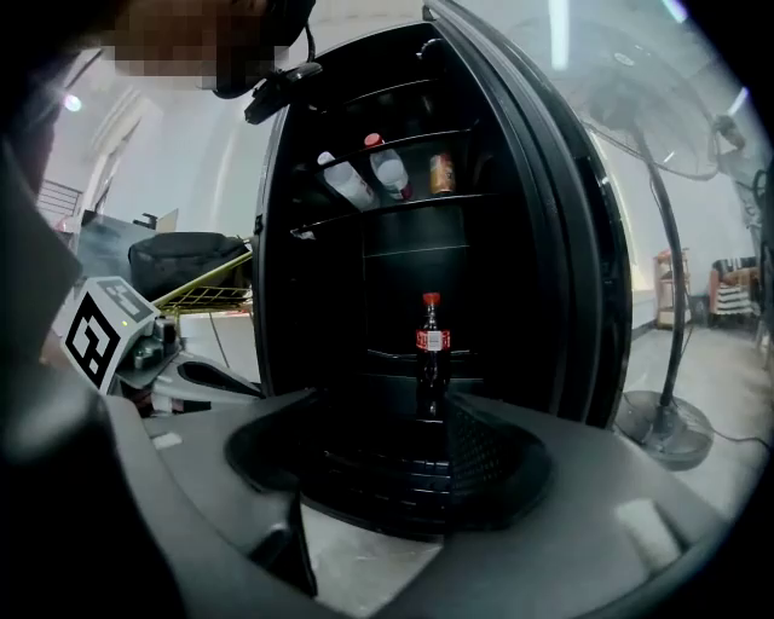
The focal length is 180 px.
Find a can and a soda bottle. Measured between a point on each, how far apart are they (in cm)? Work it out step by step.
Can: at (442, 168), depth ≈ 37.4 cm
Soda bottle: at (433, 342), depth ≈ 27.8 cm
Gap across the image ≈ 39.5 cm
Depth gap = 37.4 - 27.8 = 9.6 cm
Straight-line distance = √(gap across the image² + depth gap²) = √(39.5² + 9.6²) = 40.6 cm
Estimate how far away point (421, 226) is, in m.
0.460
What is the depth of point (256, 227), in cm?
22.2
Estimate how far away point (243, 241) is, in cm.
46.0
